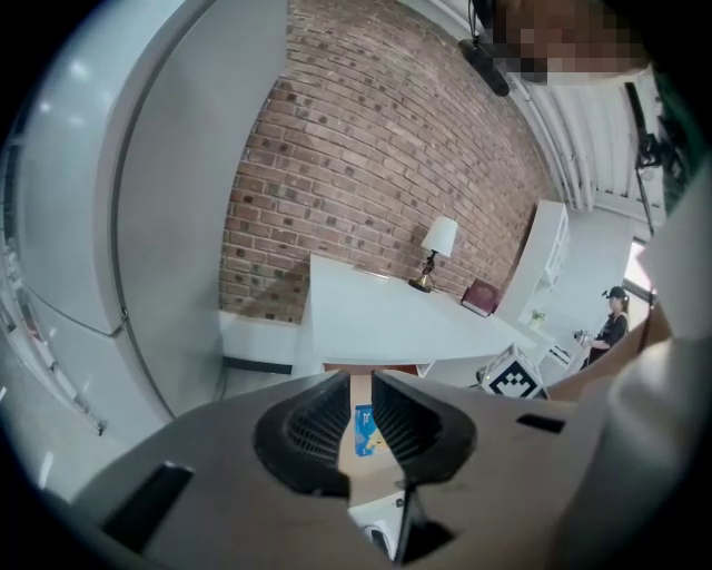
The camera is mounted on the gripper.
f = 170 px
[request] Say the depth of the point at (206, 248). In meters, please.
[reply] 0.433 m.
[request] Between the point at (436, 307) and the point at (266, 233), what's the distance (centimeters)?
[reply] Roughly 78.2 cm.
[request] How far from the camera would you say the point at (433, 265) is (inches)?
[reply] About 33.0 in.
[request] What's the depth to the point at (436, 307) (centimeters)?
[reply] 65.1 cm.
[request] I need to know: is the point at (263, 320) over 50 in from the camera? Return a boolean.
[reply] False
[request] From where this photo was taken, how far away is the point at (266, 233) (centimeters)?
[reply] Close to 65.1 cm.
